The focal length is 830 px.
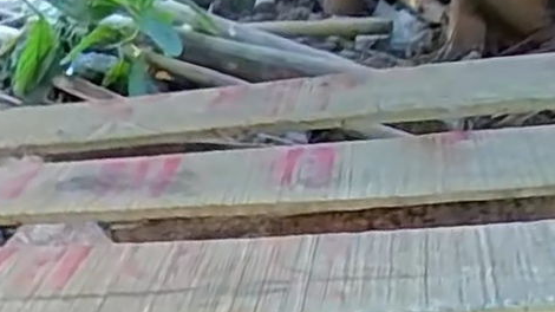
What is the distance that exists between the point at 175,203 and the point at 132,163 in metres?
0.08

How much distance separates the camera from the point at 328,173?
0.55 metres

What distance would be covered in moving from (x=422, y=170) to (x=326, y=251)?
11.4cm

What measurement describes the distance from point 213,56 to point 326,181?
99.0 cm

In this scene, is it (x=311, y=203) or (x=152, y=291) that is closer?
(x=152, y=291)

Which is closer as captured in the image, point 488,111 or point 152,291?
point 152,291

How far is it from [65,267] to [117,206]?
0.08 meters

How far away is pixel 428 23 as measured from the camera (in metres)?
1.63

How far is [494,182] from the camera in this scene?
0.50 m

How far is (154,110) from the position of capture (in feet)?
2.23

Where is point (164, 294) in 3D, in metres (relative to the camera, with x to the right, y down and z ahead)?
(-0.058, 0.072, 0.432)

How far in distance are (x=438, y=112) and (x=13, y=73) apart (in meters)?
1.25

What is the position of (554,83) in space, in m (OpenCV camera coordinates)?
(0.206, -0.054, 0.610)

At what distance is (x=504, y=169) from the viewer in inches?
20.34

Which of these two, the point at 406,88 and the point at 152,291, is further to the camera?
the point at 406,88

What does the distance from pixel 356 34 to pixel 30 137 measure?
107.9 cm

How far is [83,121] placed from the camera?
0.69 metres

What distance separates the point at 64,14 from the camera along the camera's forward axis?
1705 millimetres

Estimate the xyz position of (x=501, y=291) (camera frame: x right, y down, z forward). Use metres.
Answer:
(0.108, 0.065, 0.394)

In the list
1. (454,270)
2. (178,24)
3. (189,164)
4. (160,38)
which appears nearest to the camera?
(454,270)

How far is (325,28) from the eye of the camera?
1674 millimetres

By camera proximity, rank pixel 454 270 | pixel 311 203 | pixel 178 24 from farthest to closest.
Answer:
pixel 178 24, pixel 311 203, pixel 454 270

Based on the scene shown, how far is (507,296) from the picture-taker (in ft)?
1.28
